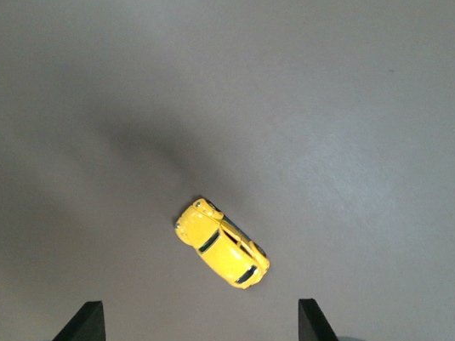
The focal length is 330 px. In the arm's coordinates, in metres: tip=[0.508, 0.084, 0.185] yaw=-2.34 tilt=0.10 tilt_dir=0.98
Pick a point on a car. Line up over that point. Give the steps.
Car: pixel (222, 254)
Where the gripper would land: (228, 220)
Gap right in the image ~ -0.004 m
Gap up in the image ~ -0.028 m
Image right, in the arm's axes = (cos(yaw), sin(yaw)) = (cos(-2.34), sin(-2.34)) = (-0.696, -0.718)
Image up, in the arm's axes = (-sin(yaw), cos(yaw)) = (0.718, -0.696)
Move = gap right * image right + gap up * image up = -0.004 * (-0.696, -0.718) + (-0.028) * (0.718, -0.696) = (-0.017, 0.022) m
Goal = tip + move = (0.508, 0.084) + (-0.017, 0.022) = (0.491, 0.106) m
Length of the move = sqrt((-0.017)**2 + 0.022**2) = 0.028 m
Lined up before moving (within 0.02 m)? 0.028 >= 0.02, so no
